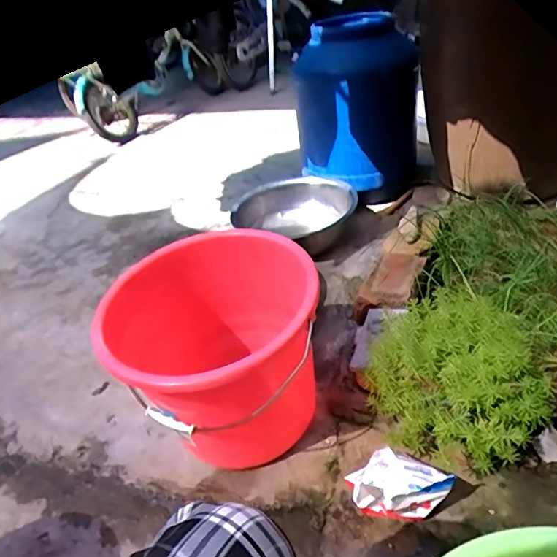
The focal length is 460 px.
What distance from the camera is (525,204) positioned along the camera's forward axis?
1.226 metres

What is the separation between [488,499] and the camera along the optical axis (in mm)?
739

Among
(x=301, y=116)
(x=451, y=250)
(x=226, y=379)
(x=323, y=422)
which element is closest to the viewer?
(x=226, y=379)

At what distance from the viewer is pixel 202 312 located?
37.23 inches

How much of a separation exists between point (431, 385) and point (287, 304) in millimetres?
385

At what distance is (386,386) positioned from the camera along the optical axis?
757mm

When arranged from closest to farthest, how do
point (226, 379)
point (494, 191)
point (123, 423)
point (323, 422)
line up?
point (226, 379) → point (323, 422) → point (123, 423) → point (494, 191)

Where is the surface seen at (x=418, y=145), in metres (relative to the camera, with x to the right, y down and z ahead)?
(0.451, -0.427, 1.493)

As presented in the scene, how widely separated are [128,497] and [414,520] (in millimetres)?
516

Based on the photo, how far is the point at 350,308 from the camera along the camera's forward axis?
1.123 meters

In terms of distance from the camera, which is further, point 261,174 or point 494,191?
point 261,174

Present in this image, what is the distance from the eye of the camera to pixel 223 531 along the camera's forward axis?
0.310m

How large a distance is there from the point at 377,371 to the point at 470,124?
2.456 ft

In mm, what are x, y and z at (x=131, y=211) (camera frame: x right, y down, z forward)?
(-694, -315, 2204)

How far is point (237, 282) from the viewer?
0.940m

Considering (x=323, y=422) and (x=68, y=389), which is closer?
(x=323, y=422)

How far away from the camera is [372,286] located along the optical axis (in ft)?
3.455

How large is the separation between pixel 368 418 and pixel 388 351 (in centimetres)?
19.0

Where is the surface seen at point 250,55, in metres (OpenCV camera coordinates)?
(-0.127, -1.033, 2.175)

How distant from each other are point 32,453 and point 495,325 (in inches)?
38.31

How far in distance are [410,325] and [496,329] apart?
13.4cm

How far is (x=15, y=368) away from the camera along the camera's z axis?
127.2 centimetres
